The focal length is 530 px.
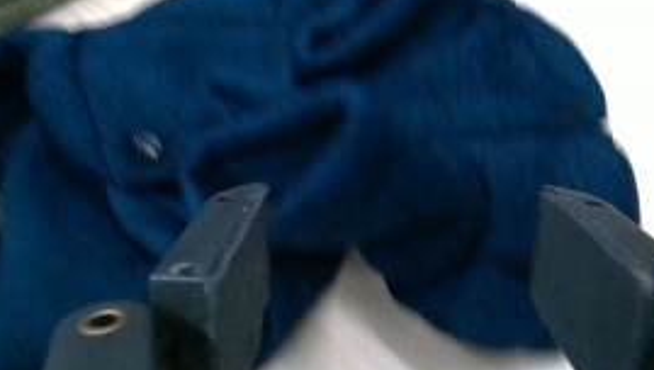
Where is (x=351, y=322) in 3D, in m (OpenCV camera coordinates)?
(0.009, 0.052, 0.199)

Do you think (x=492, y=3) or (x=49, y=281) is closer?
(x=49, y=281)

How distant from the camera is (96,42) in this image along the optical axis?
22.8 centimetres

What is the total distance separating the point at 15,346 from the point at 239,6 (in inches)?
6.11

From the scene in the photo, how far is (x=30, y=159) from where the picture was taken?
0.679ft

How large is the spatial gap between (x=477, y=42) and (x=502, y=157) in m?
0.050

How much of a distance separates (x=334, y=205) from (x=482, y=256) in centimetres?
5.7

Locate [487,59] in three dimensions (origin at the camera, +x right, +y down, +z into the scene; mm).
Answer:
(62, -48, 200)

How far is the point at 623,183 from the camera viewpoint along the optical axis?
0.180m

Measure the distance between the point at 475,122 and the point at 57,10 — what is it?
0.269 metres

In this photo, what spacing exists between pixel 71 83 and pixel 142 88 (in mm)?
29

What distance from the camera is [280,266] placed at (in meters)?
0.194

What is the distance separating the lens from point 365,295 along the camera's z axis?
0.204m

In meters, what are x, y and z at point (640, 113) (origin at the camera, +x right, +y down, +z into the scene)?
(0.147, -0.034, 0.240)

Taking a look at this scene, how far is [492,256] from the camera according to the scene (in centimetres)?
18.0

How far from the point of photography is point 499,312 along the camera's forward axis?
177mm

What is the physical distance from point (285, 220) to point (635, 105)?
0.181m

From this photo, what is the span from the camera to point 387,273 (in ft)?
0.618

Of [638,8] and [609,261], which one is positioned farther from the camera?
[638,8]

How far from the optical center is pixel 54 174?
20.6cm

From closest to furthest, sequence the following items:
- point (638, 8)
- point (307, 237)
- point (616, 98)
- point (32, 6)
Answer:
point (307, 237), point (616, 98), point (638, 8), point (32, 6)

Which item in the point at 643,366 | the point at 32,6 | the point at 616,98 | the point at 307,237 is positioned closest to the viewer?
the point at 643,366

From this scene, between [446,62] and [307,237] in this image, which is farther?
[446,62]
